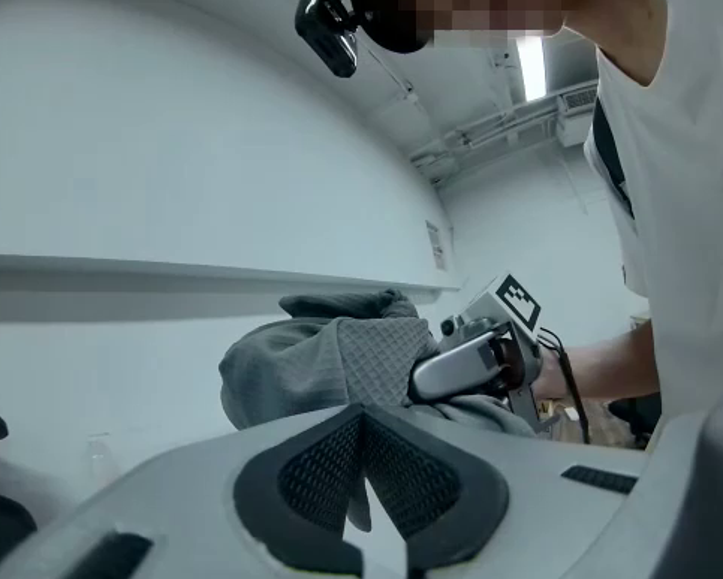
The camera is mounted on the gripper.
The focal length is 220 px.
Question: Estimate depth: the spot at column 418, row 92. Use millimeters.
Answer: 1511

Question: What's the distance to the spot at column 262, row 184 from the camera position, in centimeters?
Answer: 84.4

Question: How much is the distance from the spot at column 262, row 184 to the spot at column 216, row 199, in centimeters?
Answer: 22.4

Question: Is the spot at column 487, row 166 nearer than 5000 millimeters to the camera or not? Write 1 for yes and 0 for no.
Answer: 1

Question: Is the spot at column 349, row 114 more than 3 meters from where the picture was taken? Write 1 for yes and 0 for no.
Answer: 0

